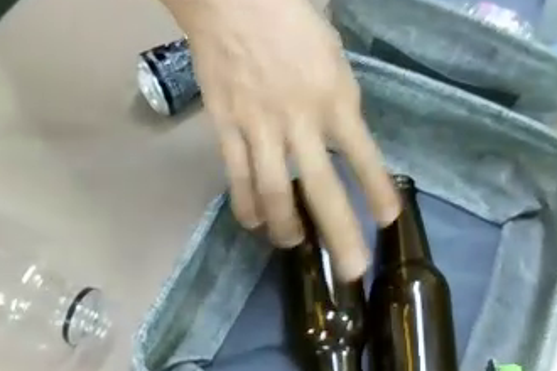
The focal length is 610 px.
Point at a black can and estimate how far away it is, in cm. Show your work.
Location: (167, 80)
Edges: (158, 46), (175, 116)
Size in pixels = √((175 − 158)² + (116 − 46)²) = 72 px
Actual size ≈ 6.1 cm
Distance from the camera = focal length × actual size / size in pixels = 610 × 6.1 / 72 = 51.7 cm
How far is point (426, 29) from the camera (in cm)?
43.9
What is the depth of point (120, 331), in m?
0.43
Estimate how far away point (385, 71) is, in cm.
42.6
